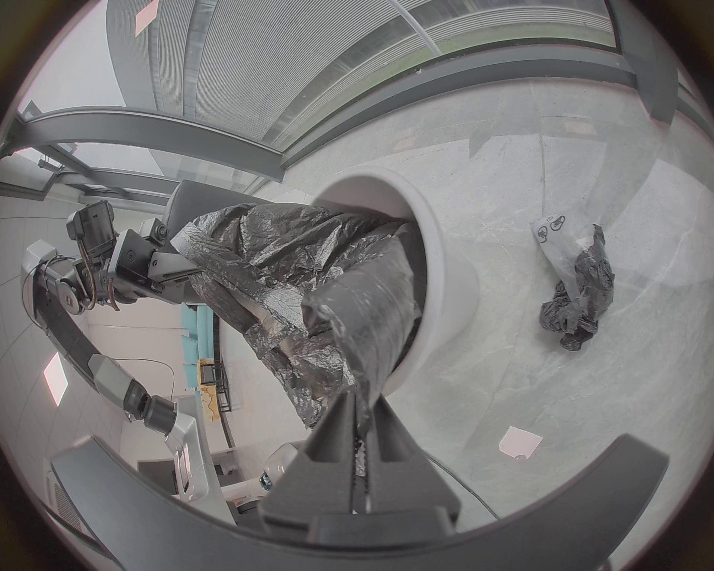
- Tell me the distance from the viewpoint to pixel (196, 354).
- about 284.7 centimeters
- From where the camera stands, is pixel (511, 374) or pixel (430, 148) closer?
- pixel (511, 374)
- When you look at this picture and think about how far things are from the camera, which would you say is nearer, pixel (286, 131) or pixel (437, 127)?
- pixel (437, 127)
- Is pixel (414, 198) less than 16 centimeters out from the lens? True or false?
- true
- How far away does pixel (475, 264) sit from the point where this was shot?
- about 29.1 centimeters
